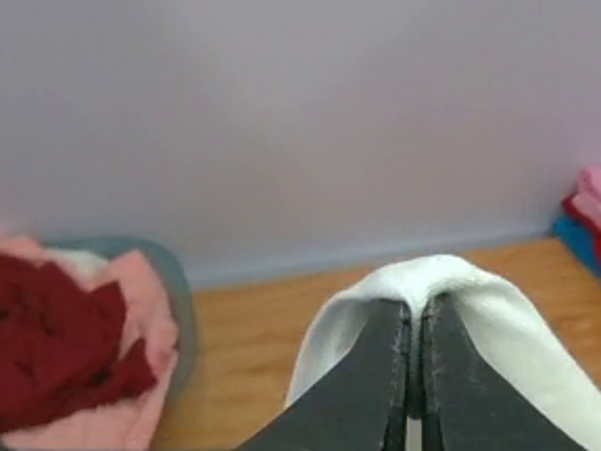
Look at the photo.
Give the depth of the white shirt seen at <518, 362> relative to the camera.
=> 0.152 m.
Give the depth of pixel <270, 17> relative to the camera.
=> 0.822 m.
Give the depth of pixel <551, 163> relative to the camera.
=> 1.044 m.
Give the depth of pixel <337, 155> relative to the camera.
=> 0.950 m.
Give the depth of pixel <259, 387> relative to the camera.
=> 0.874 m.
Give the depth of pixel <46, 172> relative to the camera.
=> 0.877 m.
